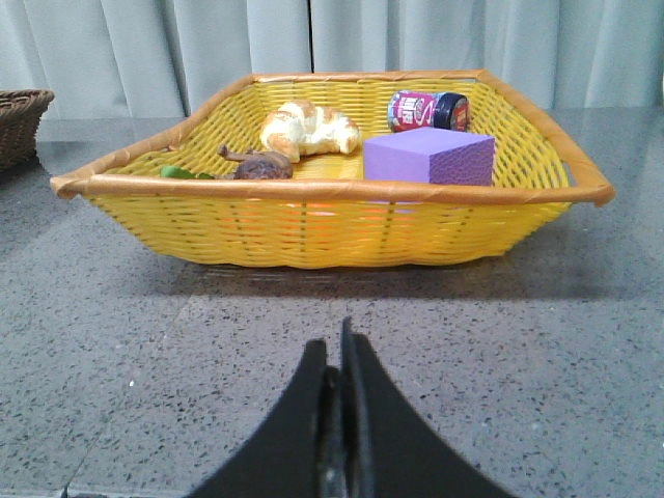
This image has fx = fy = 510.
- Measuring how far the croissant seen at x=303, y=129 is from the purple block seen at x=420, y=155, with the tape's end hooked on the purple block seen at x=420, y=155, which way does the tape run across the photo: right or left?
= left
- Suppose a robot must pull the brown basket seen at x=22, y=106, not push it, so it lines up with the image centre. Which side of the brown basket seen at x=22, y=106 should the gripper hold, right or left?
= right
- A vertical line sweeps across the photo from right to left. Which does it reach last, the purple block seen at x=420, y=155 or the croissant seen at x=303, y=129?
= the croissant
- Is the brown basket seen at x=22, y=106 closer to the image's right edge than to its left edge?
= no
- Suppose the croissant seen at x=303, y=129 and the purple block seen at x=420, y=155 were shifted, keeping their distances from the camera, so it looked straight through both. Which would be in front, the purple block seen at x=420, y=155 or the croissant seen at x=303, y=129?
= the purple block
